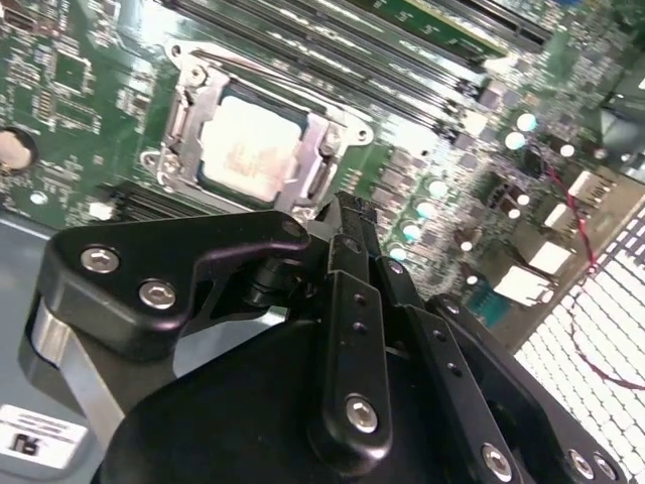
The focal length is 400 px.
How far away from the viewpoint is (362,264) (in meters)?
0.114

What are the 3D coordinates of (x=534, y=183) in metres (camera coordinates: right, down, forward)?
(0.108, -0.029, 0.201)

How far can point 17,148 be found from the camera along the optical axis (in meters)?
0.199

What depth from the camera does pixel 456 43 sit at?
0.160 m

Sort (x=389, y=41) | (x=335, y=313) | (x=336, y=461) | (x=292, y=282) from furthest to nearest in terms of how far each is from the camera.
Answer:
1. (x=389, y=41)
2. (x=292, y=282)
3. (x=335, y=313)
4. (x=336, y=461)

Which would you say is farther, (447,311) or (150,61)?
(150,61)

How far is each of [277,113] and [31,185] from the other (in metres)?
0.142

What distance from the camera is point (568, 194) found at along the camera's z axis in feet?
0.621

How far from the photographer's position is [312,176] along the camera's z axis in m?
0.200

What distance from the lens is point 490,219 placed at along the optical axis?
212 mm

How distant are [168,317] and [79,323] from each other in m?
0.015

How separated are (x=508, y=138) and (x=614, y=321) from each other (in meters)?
0.090

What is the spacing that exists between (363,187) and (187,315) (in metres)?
0.150

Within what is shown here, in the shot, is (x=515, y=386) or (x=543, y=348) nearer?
(x=515, y=386)

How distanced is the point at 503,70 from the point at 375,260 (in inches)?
4.55

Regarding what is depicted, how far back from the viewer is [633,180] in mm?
175

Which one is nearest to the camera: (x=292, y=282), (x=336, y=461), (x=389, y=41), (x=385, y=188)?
(x=336, y=461)

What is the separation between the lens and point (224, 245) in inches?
3.53

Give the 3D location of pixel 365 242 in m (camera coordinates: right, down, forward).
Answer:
(0.015, 0.001, 0.135)

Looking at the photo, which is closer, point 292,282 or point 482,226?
point 292,282

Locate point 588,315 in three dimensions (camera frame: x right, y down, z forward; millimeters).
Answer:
(117, 33, 174)

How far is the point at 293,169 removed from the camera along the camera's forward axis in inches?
7.78

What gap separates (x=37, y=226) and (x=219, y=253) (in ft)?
0.636
